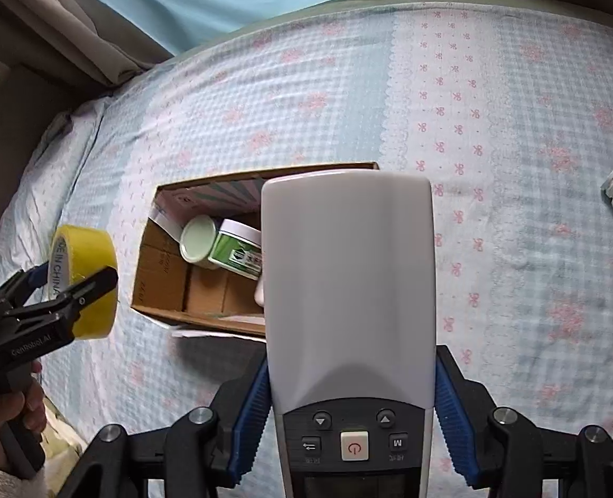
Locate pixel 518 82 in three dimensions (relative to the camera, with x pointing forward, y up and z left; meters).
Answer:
(0.338, 0.243, -0.286)

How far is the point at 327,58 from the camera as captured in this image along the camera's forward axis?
48.3 cm

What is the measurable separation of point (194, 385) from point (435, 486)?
1.117ft

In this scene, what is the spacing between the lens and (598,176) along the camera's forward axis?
0.859 ft

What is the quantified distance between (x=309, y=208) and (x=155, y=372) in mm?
471

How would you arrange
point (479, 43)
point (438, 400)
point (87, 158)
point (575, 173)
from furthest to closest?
point (87, 158), point (479, 43), point (575, 173), point (438, 400)

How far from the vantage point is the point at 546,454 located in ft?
0.17

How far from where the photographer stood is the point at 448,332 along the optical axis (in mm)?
300

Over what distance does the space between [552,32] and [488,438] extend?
0.60 m

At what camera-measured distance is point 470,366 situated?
280 mm

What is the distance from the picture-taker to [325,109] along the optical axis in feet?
1.48

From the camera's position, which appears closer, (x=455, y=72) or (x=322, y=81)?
(x=455, y=72)

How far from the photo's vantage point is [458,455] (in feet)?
0.22

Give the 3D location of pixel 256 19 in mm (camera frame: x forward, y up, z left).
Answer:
(662, 579, 146)

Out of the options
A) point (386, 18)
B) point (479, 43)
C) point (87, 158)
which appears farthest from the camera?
point (87, 158)

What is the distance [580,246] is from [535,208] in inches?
2.72

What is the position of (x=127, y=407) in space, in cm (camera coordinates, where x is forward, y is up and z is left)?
(46.4, -27.1, 33.0)

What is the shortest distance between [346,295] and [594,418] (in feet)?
1.10

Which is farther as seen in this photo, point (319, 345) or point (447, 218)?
point (447, 218)

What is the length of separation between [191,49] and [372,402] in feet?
2.90

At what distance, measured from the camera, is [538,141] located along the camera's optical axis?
308mm

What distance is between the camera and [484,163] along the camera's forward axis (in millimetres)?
332

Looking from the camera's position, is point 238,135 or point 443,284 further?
point 238,135
